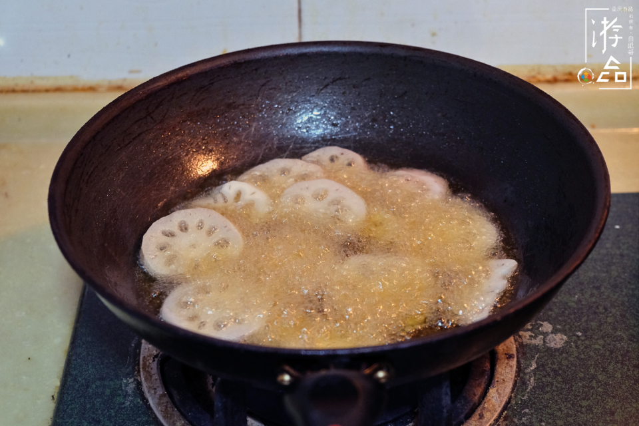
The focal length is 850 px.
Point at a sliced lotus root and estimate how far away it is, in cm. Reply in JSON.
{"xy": [210, 312], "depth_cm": 50.4}
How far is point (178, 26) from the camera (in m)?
0.70
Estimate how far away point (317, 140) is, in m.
0.65
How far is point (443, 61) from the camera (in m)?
0.58
